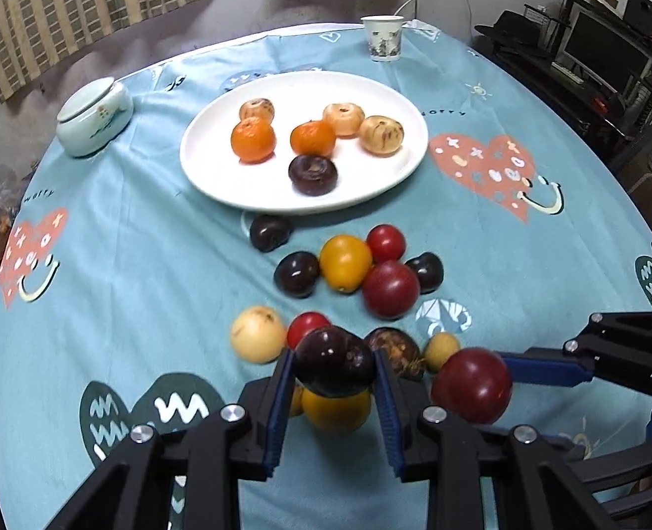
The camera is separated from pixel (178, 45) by 788 millimeters.
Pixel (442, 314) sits 219 millimeters from the camera.
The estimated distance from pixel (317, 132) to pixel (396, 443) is 261 millimeters.
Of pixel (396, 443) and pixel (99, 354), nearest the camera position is pixel (396, 443).
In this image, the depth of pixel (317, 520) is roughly 143 millimeters.
